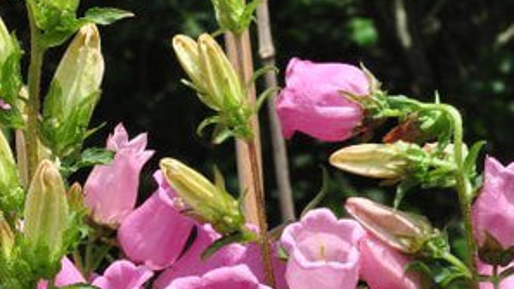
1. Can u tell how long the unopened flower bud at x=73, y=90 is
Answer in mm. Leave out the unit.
50
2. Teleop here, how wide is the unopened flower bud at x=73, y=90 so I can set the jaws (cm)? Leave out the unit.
1.9
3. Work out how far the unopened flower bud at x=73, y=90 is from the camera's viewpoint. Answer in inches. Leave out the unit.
45.6
